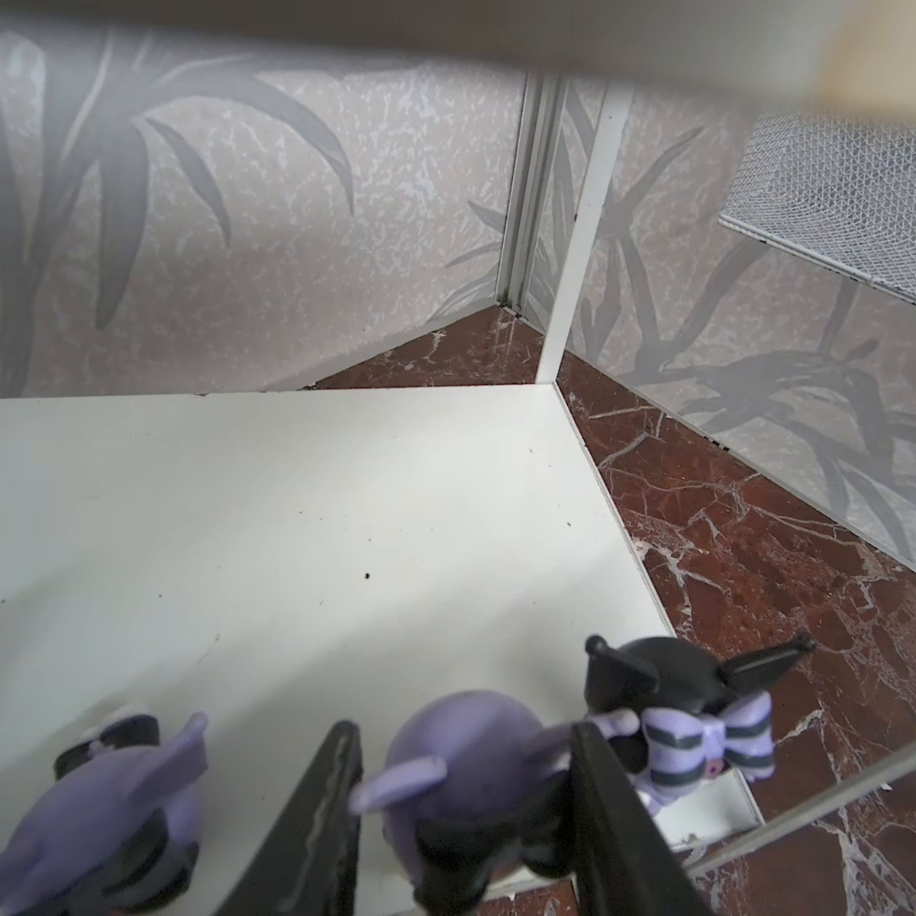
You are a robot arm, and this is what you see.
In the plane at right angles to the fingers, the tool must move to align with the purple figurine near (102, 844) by seven centimetres to the left and two centimetres down.
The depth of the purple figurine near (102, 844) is ten centimetres.
